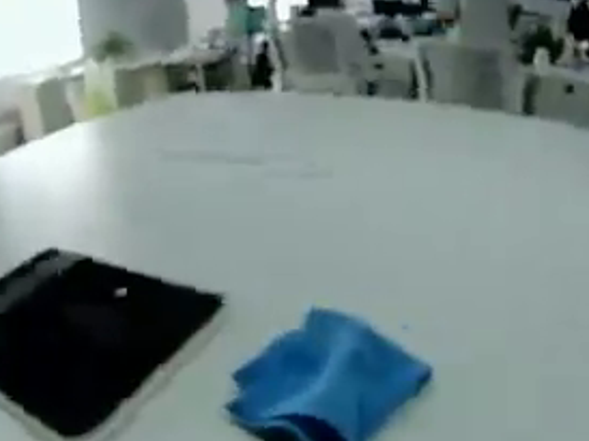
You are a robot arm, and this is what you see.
From the viewpoint of this shot, is the desk at pixel (577, 280) under 57 cm away? Answer: yes
If you stretched a string from the surface at (523, 280) straight to the desk at pixel (577, 280), how long would it be in centimetres? No need to be exact. Tell me briefly. Answer: About 5 cm, straight-line.
Range to the surface at (235, 308) in centimetres? No need to be exact. Tell me briefly. Answer: 32 cm, roughly.
Order the surface at (284, 353) and the surface at (196, 168) by distance to the camera: which is closest? Tell me briefly. Answer: Looks like the surface at (284, 353).
Tell me the distance between the camera and the surface at (523, 280). I need it in centimetres. No need to be exact. Tell me briefly. Answer: Roughly 32 cm.
For the surface at (108, 403) and the surface at (246, 140), which is farther from the camera? Tell me briefly. Answer: That's the surface at (246, 140).
Depth to the surface at (379, 293), please. I need it in centimetres. No need to be exact. Tell me briefly. Answer: It's about 33 cm away.
